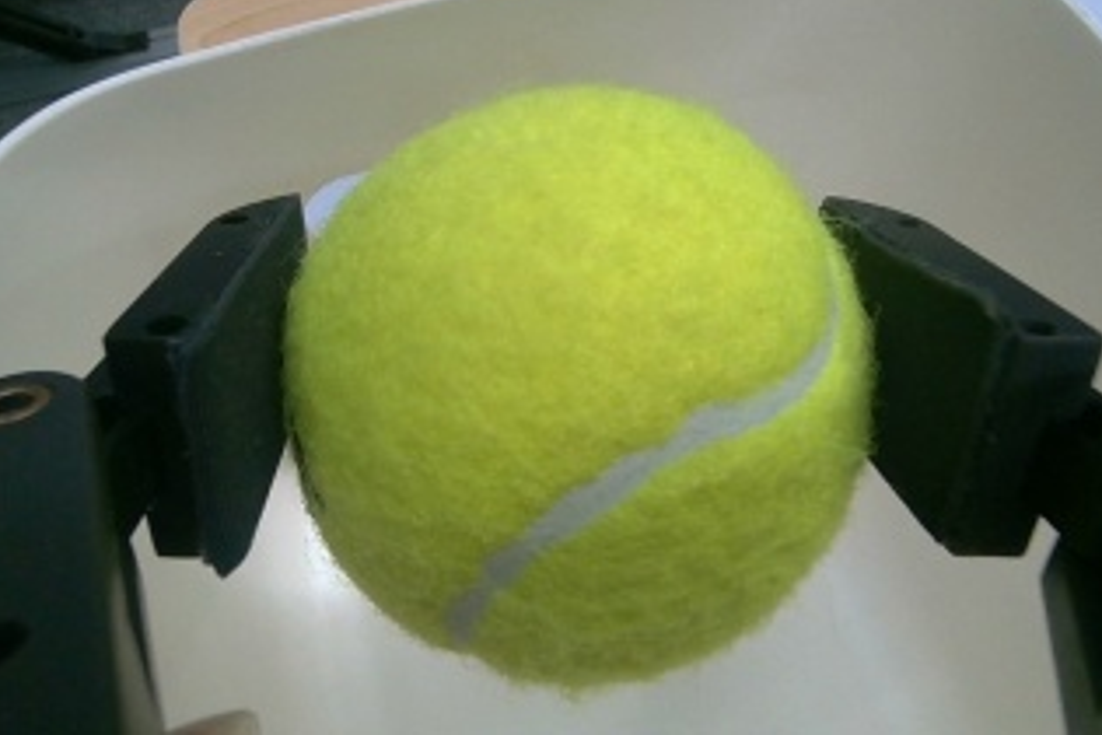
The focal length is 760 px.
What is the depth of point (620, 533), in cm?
5.8
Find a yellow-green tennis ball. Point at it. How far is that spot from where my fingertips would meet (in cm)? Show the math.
Where the fingertips would meet: pixel (543, 281), depth ≈ 10.8 cm
Yellow-green tennis ball: pixel (578, 369), depth ≈ 5.5 cm
Forward = object depth − fingertip depth = 5.5 − 10.8 = -5.3 cm
Right of the fingertips ≈ 0.0 cm
Down from the fingertips ≈ 0.9 cm
Total distance = √(forward² + right² + down²) = √((-5.3)² + 0.0² + 0.9²) = 5.4 cm
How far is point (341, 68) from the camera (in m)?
0.135
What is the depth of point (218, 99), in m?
0.129
